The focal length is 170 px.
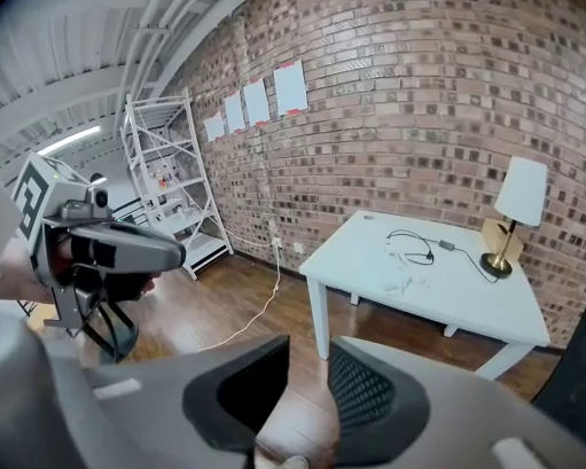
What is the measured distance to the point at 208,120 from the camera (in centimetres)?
143.2

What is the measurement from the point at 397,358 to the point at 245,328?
4.540 feet

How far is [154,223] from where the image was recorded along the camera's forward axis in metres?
2.15

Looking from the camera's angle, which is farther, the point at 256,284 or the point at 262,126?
the point at 256,284

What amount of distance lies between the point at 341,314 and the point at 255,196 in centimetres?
119.3

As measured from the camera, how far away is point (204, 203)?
2114 millimetres

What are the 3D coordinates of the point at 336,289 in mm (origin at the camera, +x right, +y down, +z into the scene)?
(360, 459, 1363)

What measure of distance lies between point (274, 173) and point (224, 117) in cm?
70.5

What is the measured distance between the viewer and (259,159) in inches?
50.05

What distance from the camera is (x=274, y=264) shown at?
1769 mm

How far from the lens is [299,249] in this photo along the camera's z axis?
1.44 m

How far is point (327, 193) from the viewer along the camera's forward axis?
105.3 centimetres

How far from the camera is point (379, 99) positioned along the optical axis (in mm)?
648

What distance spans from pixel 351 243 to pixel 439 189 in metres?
0.52

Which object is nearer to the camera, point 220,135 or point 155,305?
point 220,135

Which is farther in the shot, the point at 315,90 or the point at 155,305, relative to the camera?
the point at 155,305

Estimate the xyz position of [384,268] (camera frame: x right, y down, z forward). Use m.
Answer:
(0.288, 0.106, 0.492)
